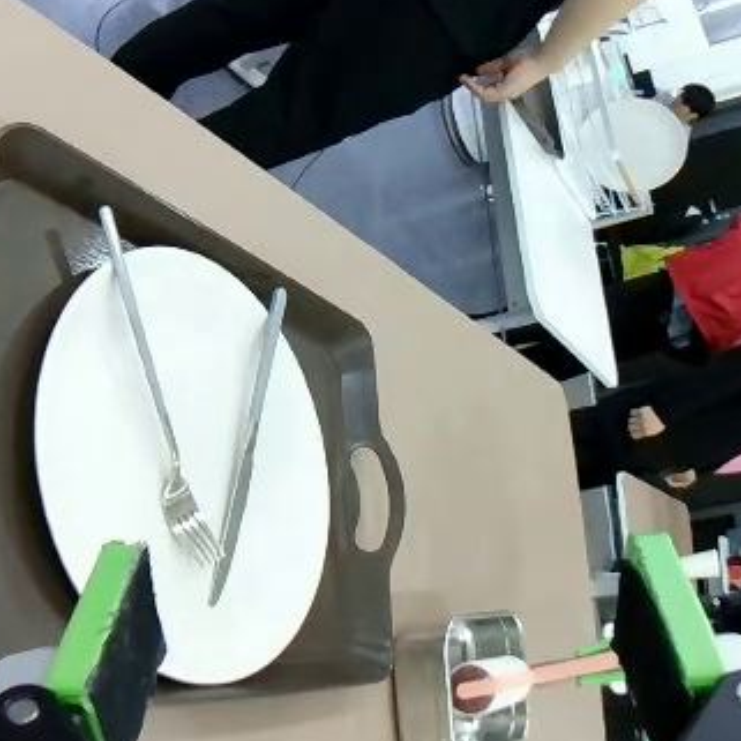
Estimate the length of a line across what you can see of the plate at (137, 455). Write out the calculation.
True size ≈ 25.2 cm
Opposite edges: (133, 250), (229, 680)
Apparent size = √((229 - 133)² + (680 - 250)²) = 441 px
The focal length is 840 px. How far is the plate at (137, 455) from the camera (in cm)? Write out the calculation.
Distance = focal length × true size / apparent size = 840 × 25.2 / 441 = 48.0 cm
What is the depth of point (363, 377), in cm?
68.0
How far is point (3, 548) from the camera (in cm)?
36.2
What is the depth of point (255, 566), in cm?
50.4
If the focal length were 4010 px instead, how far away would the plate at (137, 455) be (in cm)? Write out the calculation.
Distance = focal length × true size / apparent size = 4010 × 25.2 / 441 = 229.1 cm
